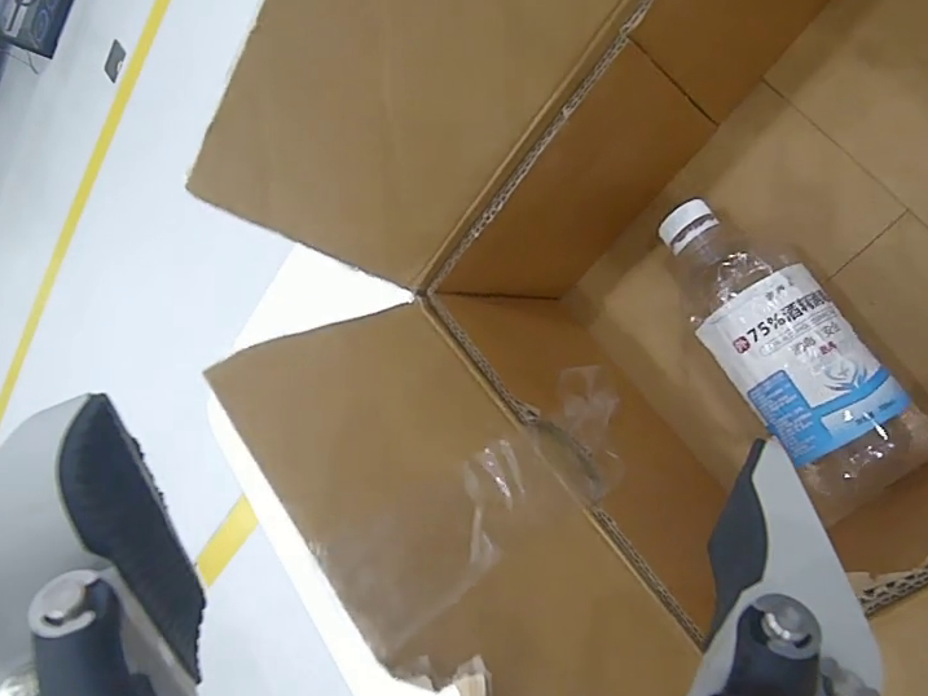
Prompt: I'm about to grab the bottle located at column 806, row 368. How wide is it? Answer in cm.
Response: 6.4 cm

Prompt: What is the longest dimension of the bottle located at column 806, row 368? Answer in cm.
Response: 18.8 cm

